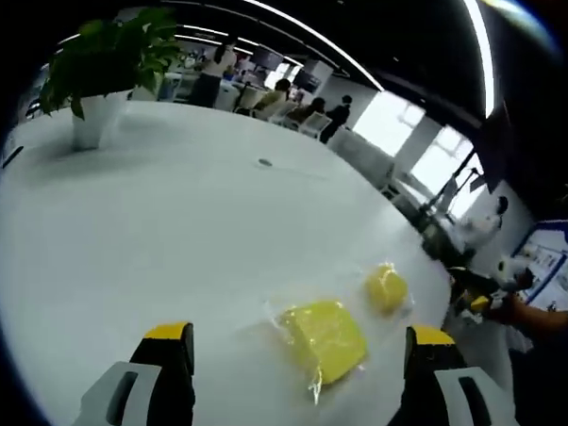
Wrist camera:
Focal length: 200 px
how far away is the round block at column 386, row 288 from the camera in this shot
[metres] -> 0.281 m
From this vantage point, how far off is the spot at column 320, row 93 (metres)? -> 5.625 m
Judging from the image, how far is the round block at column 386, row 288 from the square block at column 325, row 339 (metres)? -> 0.175 m
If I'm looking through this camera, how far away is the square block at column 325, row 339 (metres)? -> 0.164 m
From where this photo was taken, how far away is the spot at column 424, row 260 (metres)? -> 0.555 m
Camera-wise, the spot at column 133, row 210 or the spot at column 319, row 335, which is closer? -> the spot at column 319, row 335
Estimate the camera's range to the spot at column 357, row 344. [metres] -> 0.171 m
